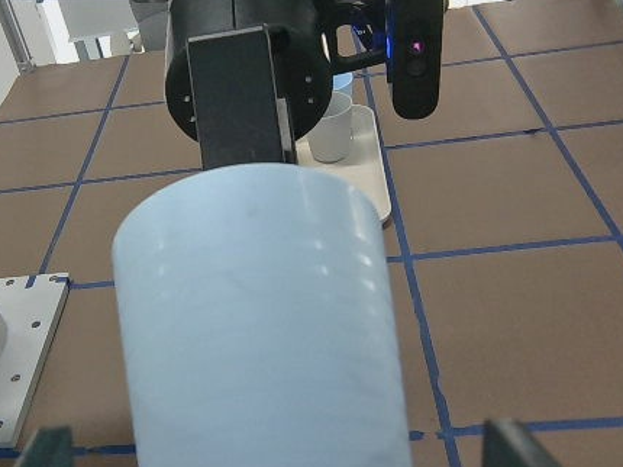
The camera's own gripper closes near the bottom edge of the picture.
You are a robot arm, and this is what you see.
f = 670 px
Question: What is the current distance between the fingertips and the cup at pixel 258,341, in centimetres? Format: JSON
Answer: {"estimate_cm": 3.0}

